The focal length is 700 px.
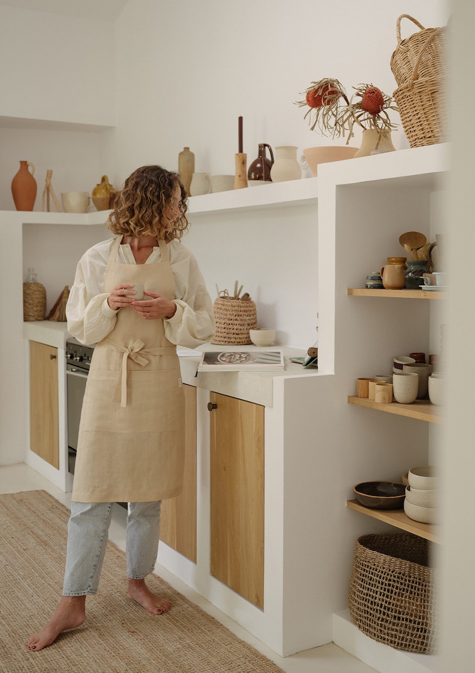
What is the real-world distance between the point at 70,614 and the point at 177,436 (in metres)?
0.72

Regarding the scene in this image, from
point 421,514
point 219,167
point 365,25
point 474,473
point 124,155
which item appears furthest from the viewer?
point 124,155

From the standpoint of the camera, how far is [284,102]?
3.38 meters

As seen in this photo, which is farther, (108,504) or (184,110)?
(184,110)

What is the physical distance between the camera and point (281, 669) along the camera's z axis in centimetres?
221

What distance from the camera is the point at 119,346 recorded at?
7.94ft

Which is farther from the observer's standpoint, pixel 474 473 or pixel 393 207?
pixel 393 207

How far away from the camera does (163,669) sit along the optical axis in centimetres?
220

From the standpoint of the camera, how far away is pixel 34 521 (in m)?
3.64

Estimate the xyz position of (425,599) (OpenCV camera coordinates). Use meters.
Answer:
(0.58, 0.82, 2.16)

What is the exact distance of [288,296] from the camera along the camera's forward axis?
345 centimetres

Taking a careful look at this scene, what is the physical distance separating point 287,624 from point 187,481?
2.42 feet

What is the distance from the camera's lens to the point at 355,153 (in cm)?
264

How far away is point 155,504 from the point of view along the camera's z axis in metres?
2.57

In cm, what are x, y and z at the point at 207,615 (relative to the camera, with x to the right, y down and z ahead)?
(-11, 104, 259)

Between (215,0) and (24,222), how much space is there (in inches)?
78.7

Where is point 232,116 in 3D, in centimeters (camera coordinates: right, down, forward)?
(-3, -120, 379)

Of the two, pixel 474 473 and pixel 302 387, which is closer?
pixel 474 473

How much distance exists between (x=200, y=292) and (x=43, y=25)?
3.27m

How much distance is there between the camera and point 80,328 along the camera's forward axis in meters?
2.38

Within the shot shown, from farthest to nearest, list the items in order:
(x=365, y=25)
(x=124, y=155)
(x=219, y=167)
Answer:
(x=124, y=155)
(x=219, y=167)
(x=365, y=25)

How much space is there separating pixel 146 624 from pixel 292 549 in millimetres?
643

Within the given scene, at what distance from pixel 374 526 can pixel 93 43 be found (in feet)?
13.3
